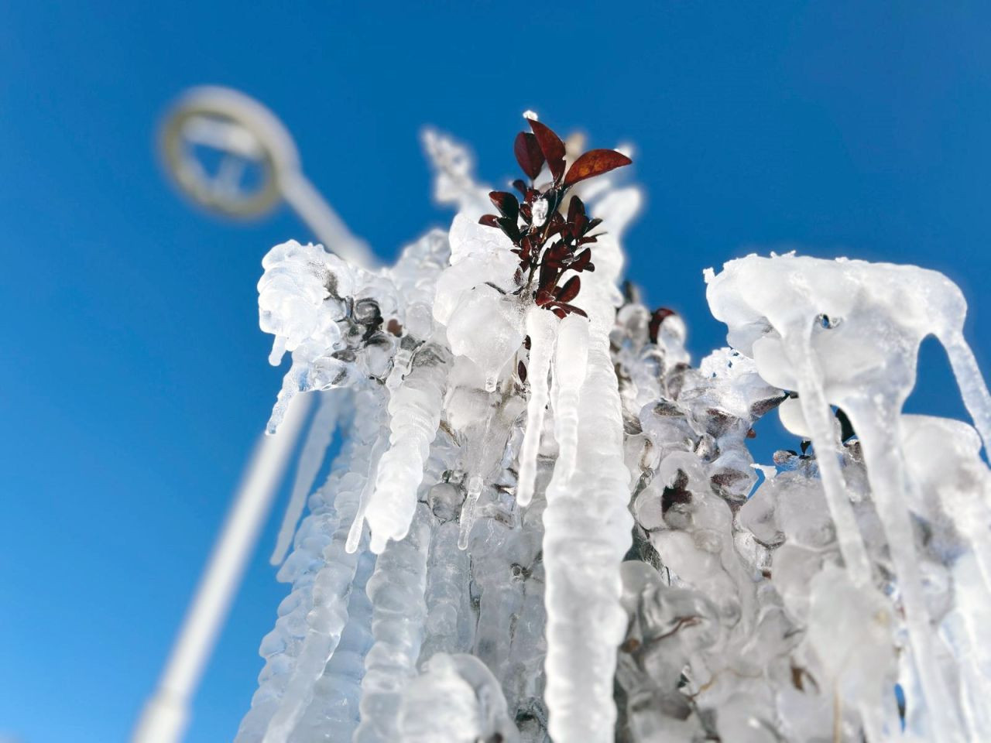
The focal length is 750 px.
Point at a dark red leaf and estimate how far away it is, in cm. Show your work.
Position in the image: (594, 165)
Edges: (565, 176), (625, 155)
Span in the image = √((625 - 565)² + (176 - 155)²) = 64 px
True span ≈ 2.2 cm
Distance from the camera = focal length · true span / span in the image = 750 · 2.2 / 64 = 25.8 cm
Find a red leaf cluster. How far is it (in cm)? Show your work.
Position in the image: (546, 218)
Edges: (548, 309), (550, 129)
Span in the image = √((550 - 548)² + (309 - 129)²) = 180 px
True span ≈ 6.1 cm
Distance from the camera = focal length · true span / span in the image = 750 · 6.1 / 180 = 25.4 cm
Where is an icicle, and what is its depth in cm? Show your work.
Position in the image: (406, 446)
Edges: (378, 552), (434, 345)
Span in the image = √((434 - 378)² + (552 - 345)²) = 214 px
True span ≈ 6.3 cm
Distance from the camera = focal length · true span / span in the image = 750 · 6.3 / 214 = 22.1 cm
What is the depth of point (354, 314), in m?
0.276
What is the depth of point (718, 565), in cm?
21.6
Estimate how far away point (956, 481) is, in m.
0.187
